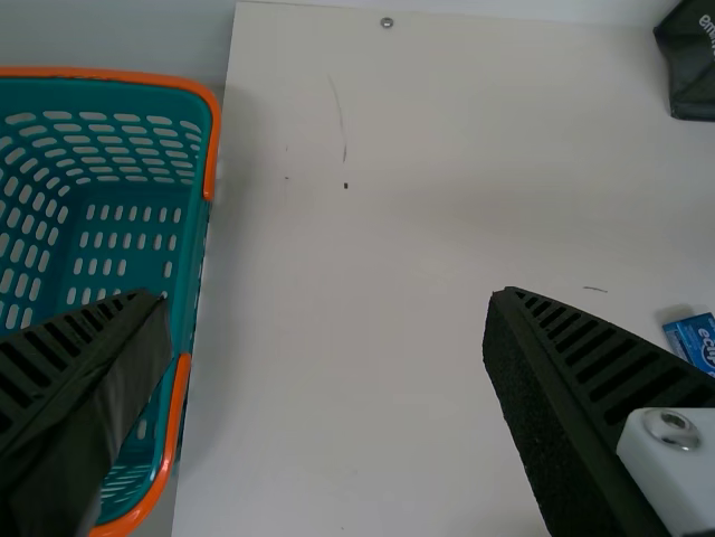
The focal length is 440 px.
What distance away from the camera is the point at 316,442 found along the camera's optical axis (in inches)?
14.02

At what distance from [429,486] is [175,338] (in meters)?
0.230

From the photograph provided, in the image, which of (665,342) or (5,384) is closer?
(5,384)

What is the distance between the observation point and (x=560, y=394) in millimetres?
78

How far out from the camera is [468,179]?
17.21 inches

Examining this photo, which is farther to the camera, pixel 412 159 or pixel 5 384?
pixel 412 159

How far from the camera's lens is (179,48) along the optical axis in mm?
547

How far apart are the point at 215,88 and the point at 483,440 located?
1.786 feet

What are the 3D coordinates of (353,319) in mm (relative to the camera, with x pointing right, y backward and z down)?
(-4, -389, 51)

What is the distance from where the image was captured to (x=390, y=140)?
1.464 ft

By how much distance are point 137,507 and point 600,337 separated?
1.011ft

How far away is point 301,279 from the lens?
39.8 centimetres

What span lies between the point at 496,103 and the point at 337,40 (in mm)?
188

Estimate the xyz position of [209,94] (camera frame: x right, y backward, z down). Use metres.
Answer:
(-0.133, -0.389, -0.150)

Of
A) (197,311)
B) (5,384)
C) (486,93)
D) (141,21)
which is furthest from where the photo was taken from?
(141,21)

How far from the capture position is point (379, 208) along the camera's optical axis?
422 mm

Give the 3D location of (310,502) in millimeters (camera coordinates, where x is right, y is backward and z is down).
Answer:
(-38, -342, 190)

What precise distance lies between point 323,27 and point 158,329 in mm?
472

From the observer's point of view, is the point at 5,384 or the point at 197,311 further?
the point at 197,311

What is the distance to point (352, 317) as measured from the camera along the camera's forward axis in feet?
1.277

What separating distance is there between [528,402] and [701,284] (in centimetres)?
44.0

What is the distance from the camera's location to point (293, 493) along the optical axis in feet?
1.126

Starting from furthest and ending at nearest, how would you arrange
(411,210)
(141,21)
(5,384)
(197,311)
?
(141,21) > (411,210) > (197,311) > (5,384)
